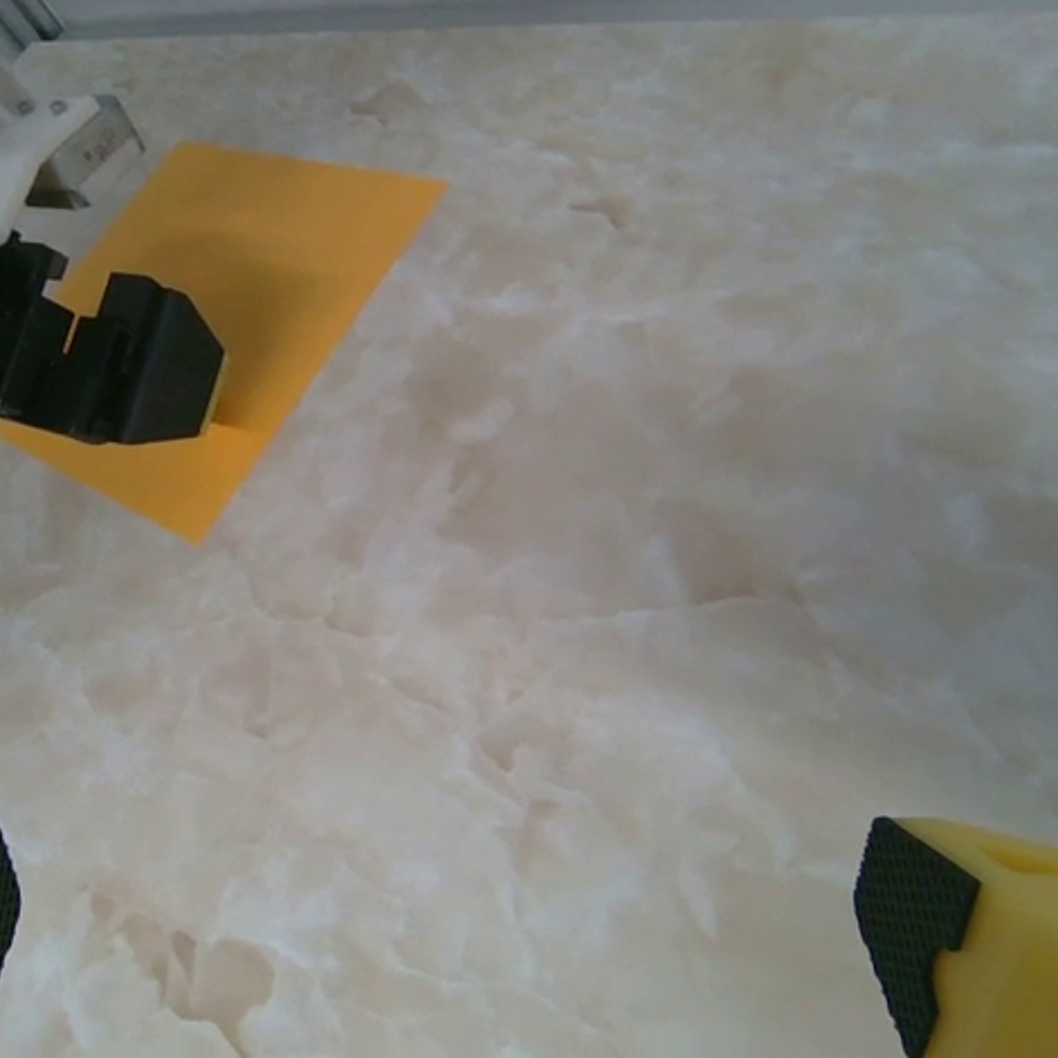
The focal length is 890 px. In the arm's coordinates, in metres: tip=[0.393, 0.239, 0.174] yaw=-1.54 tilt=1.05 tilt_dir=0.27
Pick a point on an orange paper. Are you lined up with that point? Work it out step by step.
Orange paper: pixel (281, 243)
Where the gripper would land if lowered straight down: (674, 981)
Offset right in the picture ≈ -0.139 m
Offset up in the picture ≈ 0.319 m
Picture right, in the arm's axes = (cos(yaw), sin(yaw)) = (cos(-1.54), sin(-1.54)) = (0.031, -1.000)
Picture up, in the arm's axes = (-sin(yaw), cos(yaw)) = (1.000, 0.031)
Move = offset right × picture right + offset up × picture up = -0.139 × (0.031, -1.000) + 0.319 × (1.000, 0.031) = (0.315, 0.149) m
New position = tip + move = (0.393, 0.239) + (0.315, 0.149) = (0.708, 0.388) m
Length of the move = √(0.315² + 0.149²) = 0.348 m
Lined up (within 0.02 m)? 0.348 ≥ 0.02, so no
